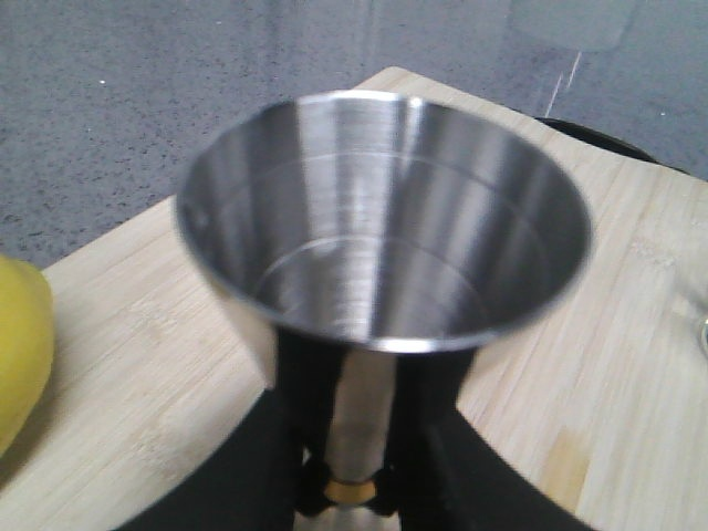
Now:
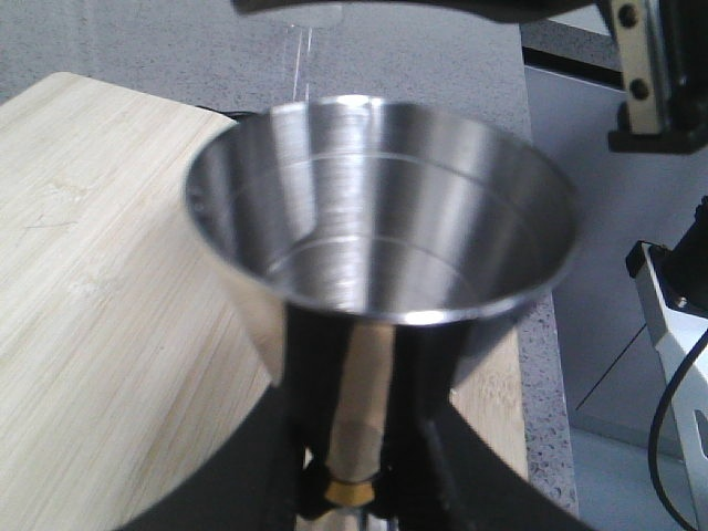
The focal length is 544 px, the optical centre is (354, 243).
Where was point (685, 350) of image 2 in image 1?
out of view
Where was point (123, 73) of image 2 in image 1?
[435, 75]
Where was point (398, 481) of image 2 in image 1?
on the gripper
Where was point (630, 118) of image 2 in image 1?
out of view
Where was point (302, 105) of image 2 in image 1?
moved
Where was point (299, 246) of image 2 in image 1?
moved
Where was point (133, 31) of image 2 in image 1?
[443, 39]
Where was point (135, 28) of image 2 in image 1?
[444, 36]
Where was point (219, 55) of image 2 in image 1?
[520, 67]
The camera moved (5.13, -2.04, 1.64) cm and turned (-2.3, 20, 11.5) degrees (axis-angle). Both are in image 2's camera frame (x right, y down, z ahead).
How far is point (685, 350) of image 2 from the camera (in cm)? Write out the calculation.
In image 1: out of view, so can't triangulate
Depth ~ 43.1 cm
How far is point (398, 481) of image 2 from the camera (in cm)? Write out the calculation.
In image 1: it moves with the camera, so can't triangulate
Depth ~ 7.2 cm
